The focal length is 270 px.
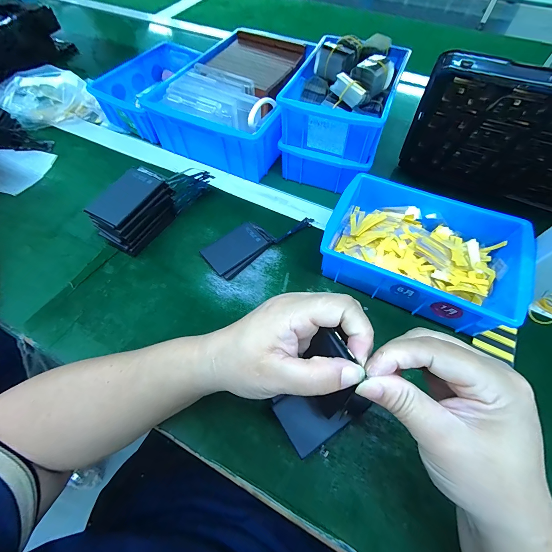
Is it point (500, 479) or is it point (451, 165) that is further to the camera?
point (451, 165)

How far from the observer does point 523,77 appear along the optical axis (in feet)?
0.67

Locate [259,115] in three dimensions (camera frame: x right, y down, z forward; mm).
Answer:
(-26, -241, 407)

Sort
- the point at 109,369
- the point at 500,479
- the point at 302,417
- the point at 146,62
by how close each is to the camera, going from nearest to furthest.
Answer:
the point at 500,479, the point at 109,369, the point at 302,417, the point at 146,62

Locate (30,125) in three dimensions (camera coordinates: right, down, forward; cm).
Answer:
(-42.7, -26.1, 47.0)

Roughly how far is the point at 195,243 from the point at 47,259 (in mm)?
192

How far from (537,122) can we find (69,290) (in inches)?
20.45

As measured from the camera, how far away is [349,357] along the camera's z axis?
0.533ft

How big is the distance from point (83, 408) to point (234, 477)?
0.459 ft

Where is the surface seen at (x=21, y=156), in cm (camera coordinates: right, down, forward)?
(-43.5, -20.5, 46.3)

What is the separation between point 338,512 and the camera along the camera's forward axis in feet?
0.75

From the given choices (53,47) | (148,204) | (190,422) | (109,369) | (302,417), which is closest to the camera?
(109,369)

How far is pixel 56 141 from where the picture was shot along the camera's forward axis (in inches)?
18.66

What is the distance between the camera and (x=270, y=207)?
0.39 m

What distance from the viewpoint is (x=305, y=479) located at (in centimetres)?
23.9

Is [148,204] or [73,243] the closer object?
[148,204]

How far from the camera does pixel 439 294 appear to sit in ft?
0.88

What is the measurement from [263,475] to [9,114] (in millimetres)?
684

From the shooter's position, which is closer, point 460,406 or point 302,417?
point 460,406

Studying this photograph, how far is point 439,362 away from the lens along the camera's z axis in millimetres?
141

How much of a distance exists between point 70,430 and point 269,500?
0.17 meters

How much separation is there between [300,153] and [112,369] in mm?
340

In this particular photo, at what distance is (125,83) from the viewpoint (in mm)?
503
